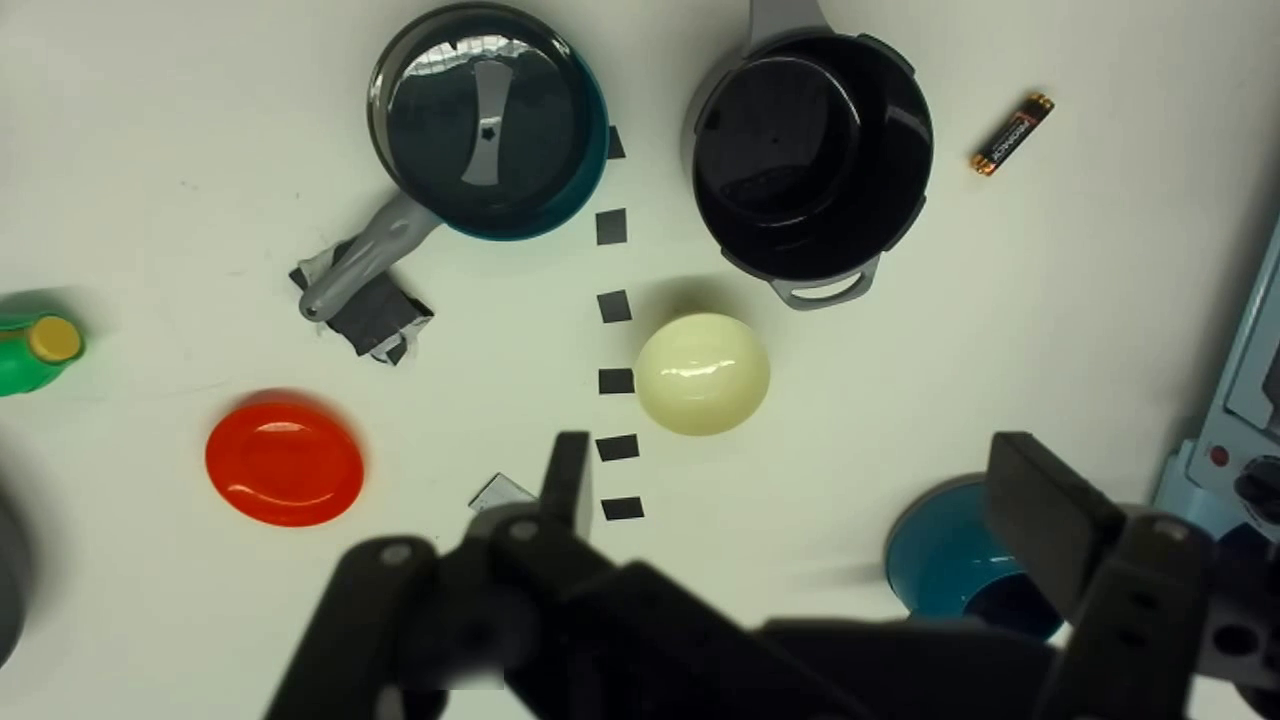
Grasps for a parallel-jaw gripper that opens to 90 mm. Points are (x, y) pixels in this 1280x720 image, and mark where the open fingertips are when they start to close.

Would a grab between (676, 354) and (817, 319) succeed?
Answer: No

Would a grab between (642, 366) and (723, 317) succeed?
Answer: No

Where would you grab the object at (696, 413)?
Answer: [[628, 377], [766, 338]]

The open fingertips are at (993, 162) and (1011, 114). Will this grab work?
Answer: No

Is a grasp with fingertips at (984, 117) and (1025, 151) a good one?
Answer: Yes

